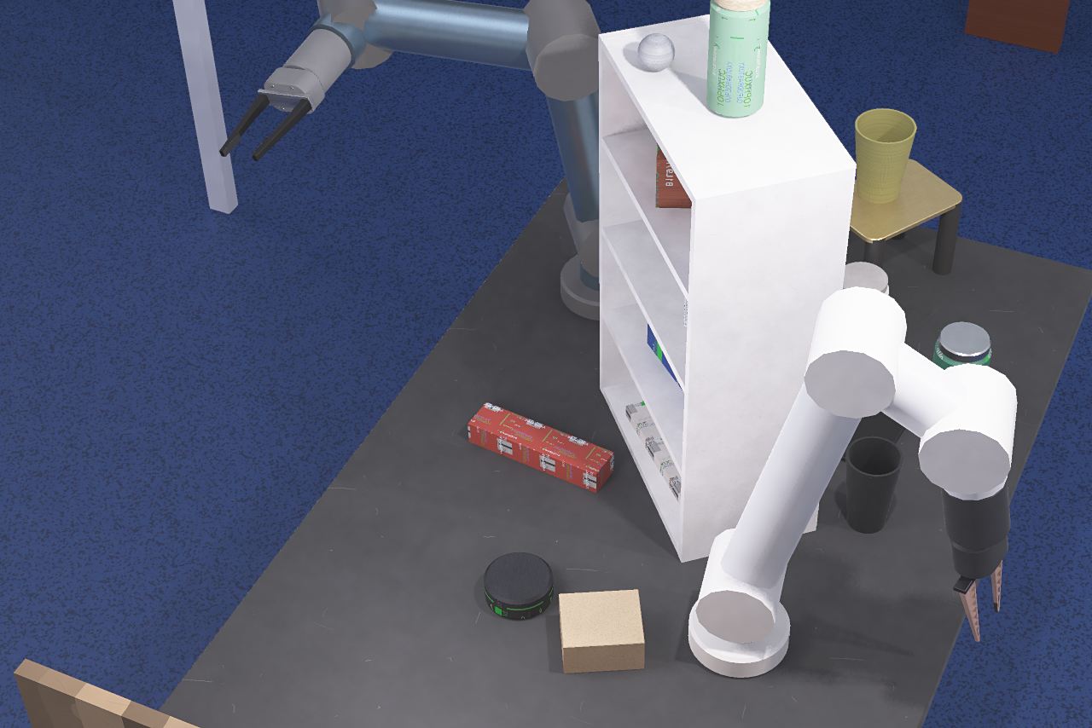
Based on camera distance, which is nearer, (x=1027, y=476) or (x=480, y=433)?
(x=480, y=433)

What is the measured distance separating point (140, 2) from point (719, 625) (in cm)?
320.9

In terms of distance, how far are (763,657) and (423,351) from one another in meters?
1.756

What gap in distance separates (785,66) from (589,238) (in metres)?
0.521

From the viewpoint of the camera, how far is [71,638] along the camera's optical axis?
330.5 cm

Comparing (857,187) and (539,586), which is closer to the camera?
(539,586)

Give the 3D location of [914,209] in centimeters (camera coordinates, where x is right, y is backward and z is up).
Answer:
(52.1, -266.1, 21.9)

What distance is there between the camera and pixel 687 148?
6.688 feet

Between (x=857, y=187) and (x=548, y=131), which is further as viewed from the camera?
(x=548, y=131)

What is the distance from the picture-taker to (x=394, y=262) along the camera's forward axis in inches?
159.62

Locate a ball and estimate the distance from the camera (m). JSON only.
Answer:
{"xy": [656, 52], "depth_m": 2.119}

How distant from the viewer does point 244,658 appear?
7.405ft

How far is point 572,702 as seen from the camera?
2198 millimetres

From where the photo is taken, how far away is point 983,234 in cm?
408.3

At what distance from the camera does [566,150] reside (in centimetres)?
252.9

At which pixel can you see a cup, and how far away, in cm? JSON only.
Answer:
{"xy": [871, 482], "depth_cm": 230.7}

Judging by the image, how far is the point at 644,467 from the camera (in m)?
2.462

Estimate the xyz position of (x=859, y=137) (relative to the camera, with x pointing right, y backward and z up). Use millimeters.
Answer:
(435, -2610, 314)

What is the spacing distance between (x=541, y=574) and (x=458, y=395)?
1.240ft
